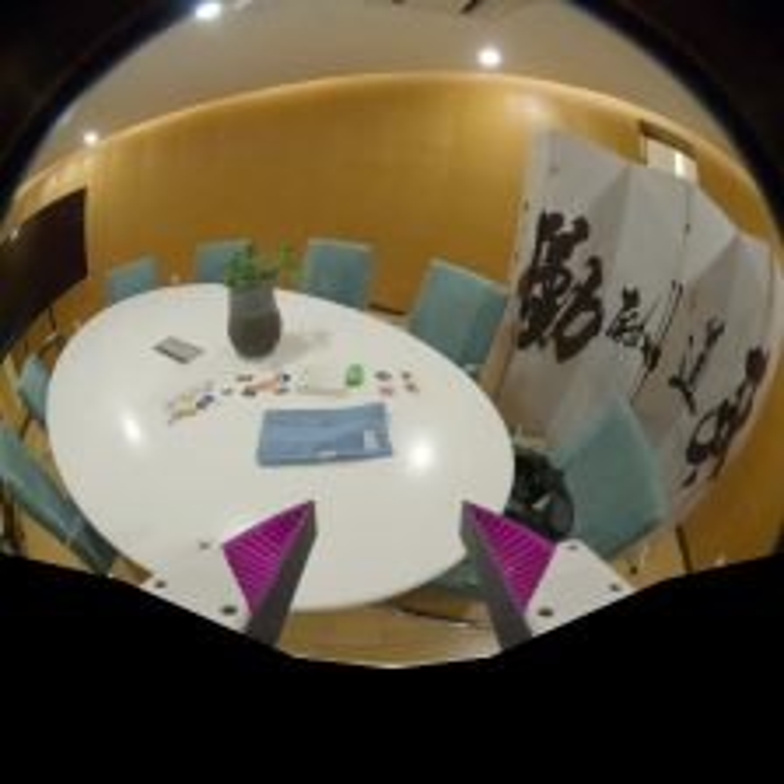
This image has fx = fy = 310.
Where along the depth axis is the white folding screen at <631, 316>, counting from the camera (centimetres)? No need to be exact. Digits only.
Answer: 107
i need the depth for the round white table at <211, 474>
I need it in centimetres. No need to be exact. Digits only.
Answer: 63
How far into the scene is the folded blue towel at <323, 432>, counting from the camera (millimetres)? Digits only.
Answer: 770
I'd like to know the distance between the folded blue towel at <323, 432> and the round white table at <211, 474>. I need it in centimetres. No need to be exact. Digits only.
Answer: 31
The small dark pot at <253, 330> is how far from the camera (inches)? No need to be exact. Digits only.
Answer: 37
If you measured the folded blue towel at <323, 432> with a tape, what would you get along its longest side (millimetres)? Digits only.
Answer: 328
